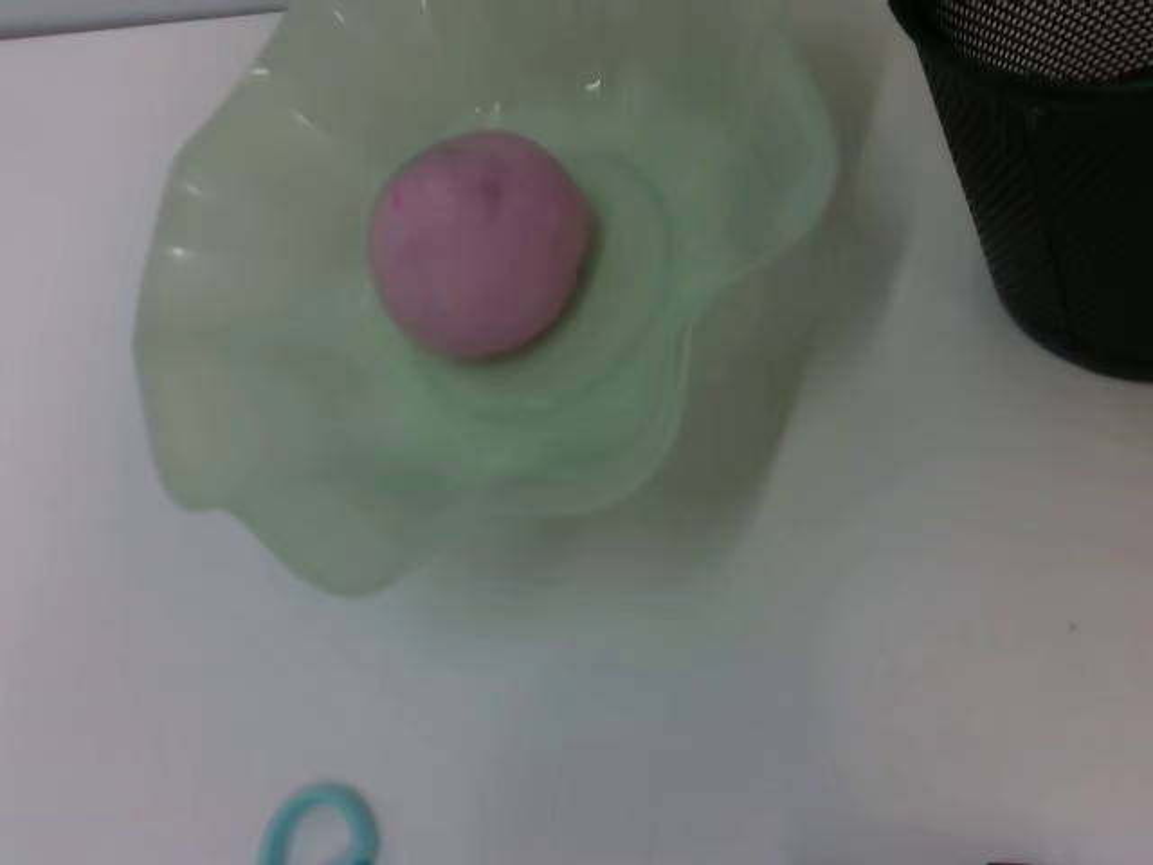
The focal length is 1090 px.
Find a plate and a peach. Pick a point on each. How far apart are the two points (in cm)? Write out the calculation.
Plate: pixel (271, 415), depth ≈ 31.9 cm
Peach: pixel (480, 242), depth ≈ 29.0 cm
Gap in the image plane ≈ 7.8 cm
Depth gap = 31.9 − 29.0 = 2.9 cm
Total distance = √(gap in the image plane² + depth gap²) = √(7.8² + 2.9²) = 8.3 cm
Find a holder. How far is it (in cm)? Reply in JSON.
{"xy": [1054, 181], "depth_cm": 18.0}
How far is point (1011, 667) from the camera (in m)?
0.234
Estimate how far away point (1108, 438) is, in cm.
24.3
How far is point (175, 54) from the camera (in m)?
0.491
